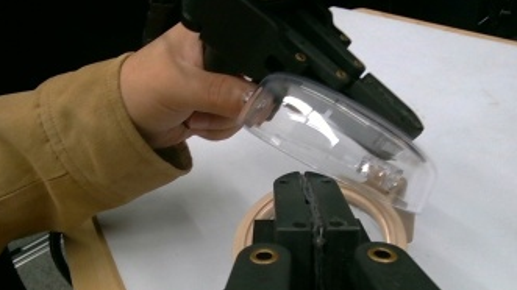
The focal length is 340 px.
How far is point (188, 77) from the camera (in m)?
0.190
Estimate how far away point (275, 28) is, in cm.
14.8
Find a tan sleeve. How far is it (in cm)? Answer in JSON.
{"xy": [49, 158], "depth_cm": 22.1}
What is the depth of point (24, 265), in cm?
122.1
